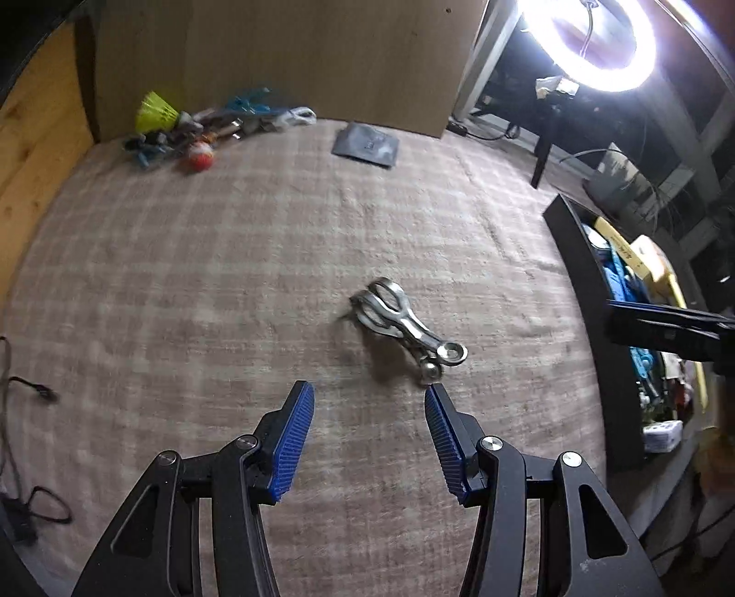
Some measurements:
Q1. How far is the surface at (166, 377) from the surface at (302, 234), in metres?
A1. I get 0.148 metres.

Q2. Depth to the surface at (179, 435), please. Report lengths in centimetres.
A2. I'd say 13.5 centimetres.

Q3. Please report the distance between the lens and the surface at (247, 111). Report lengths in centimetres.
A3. I'd say 25.0 centimetres.

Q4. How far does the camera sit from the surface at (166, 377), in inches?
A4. It's about 5.8 inches away.

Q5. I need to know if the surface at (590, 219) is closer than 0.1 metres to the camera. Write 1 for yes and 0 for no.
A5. 0

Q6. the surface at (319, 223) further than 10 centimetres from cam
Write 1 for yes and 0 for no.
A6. 1

